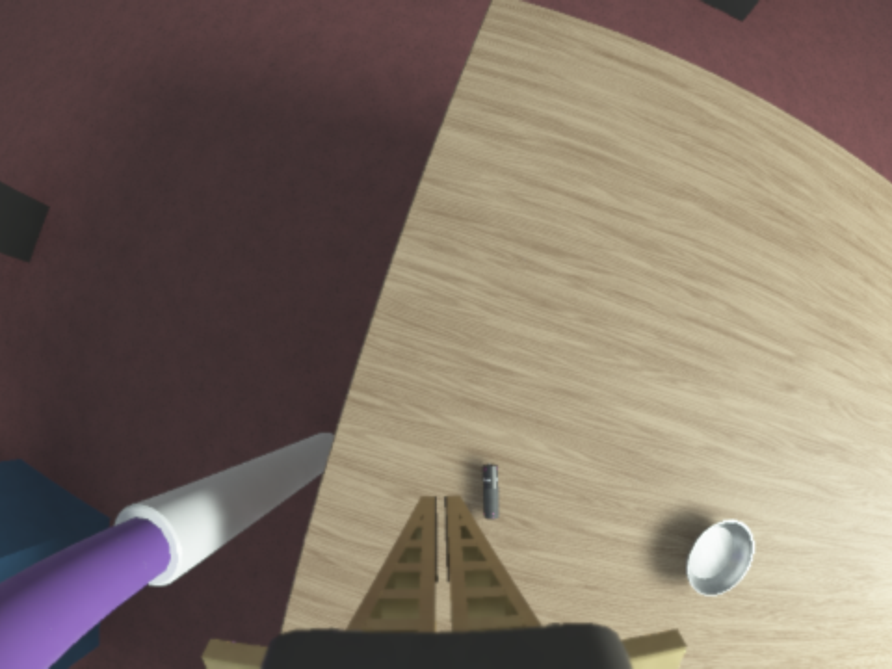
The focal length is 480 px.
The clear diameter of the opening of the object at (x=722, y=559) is 81 millimetres.
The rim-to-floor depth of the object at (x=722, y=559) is 21 millimetres.
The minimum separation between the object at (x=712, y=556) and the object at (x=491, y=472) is 199 millimetres.
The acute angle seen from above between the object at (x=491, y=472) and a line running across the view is 88°.
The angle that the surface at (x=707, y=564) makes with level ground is 0°.
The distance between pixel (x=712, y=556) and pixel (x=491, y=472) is 266 millimetres.
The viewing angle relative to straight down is 6°.
